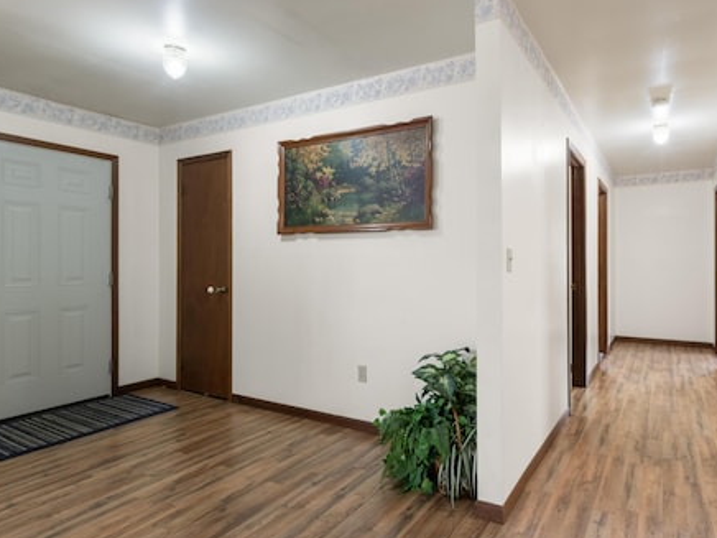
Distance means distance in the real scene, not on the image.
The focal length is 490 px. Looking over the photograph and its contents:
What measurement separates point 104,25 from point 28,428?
2768 mm

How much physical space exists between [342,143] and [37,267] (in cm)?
256

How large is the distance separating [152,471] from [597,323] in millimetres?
4407

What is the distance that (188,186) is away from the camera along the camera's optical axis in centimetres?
458

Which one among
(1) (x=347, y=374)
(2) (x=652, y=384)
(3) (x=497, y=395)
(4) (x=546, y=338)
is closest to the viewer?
(3) (x=497, y=395)

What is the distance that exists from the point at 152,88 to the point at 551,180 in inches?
113

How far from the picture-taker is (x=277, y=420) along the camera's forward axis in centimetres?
378

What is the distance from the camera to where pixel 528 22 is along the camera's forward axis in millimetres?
2444

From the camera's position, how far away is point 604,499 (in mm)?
2357

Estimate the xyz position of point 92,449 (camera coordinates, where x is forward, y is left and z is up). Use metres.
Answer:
(3.30, 1.63, -1.12)

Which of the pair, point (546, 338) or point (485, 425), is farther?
point (546, 338)

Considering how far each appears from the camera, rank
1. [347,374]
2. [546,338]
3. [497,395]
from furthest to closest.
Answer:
[347,374] > [546,338] > [497,395]

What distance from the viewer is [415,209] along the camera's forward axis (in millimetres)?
3171

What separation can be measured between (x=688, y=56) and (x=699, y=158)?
3489 millimetres

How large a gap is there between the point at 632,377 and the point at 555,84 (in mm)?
3164

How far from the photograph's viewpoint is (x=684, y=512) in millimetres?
2175

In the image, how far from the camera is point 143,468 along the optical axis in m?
3.00

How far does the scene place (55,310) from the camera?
417cm

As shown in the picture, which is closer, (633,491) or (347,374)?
(633,491)

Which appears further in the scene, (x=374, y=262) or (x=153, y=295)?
(x=153, y=295)

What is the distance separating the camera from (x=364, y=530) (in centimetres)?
221

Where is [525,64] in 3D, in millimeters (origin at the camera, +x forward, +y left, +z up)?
(2489, -892, 1087)

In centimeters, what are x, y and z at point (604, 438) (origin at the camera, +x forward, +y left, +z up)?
(315, -165, -113)
